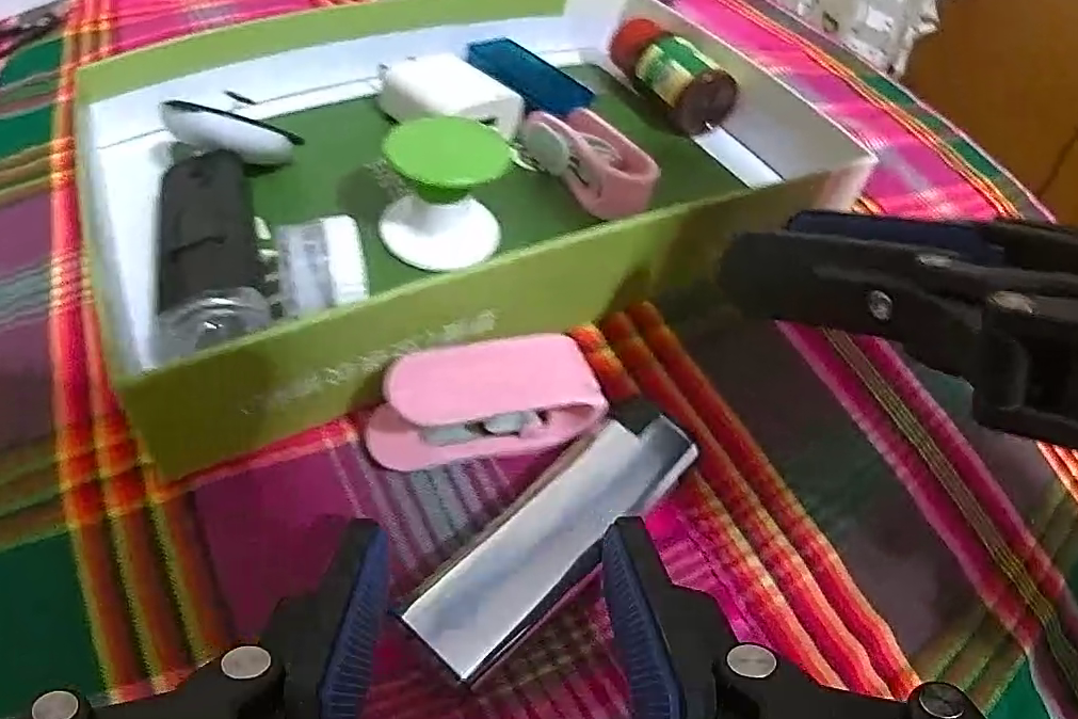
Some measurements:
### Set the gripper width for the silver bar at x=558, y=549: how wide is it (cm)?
around 1.9cm

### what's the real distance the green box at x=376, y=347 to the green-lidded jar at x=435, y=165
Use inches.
around 2.1in

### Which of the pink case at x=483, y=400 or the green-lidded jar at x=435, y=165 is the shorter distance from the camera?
the pink case

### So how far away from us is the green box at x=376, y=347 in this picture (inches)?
around 5.1in

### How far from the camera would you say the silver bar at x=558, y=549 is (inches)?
around 4.8in

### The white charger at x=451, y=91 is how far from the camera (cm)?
around 20.0cm

